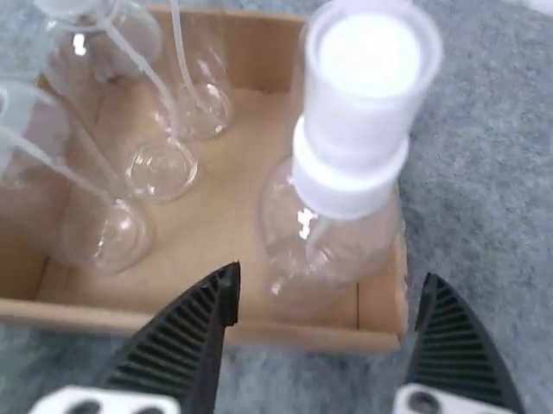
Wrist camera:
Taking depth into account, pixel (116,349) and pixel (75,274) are 1.6 in apart.
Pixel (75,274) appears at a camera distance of 7.3 in.
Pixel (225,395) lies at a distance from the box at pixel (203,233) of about 3.0 in.
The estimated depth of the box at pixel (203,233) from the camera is 7.8 in.
